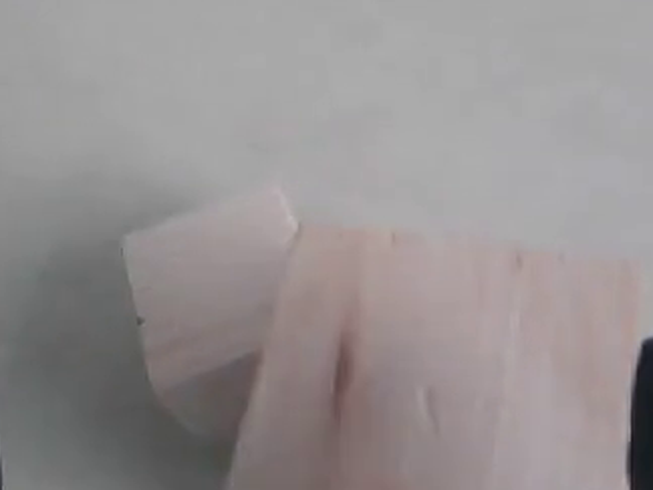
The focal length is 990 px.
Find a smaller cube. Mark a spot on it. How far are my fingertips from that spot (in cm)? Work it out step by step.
Where the fingertips would meet: pixel (307, 423), depth ≈ 12.0 cm
Smaller cube: pixel (202, 295), depth ≈ 26.8 cm
Forward = object depth - fingertip depth = 26.8 - 12.0 = 14.8 cm
Right of the fingertips ≈ -2.7 cm
Down from the fingertips ≈ 0.7 cm
Total distance = sqrt(forward^2 + right^2 + down^2) = sqrt(14.8^2 + (-2.7)^2 + 0.7^2) = 15.1 cm
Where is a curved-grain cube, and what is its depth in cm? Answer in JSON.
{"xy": [432, 428], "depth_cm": 14.9}
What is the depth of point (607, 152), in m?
0.323
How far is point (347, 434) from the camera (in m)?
0.151
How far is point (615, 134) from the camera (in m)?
0.326
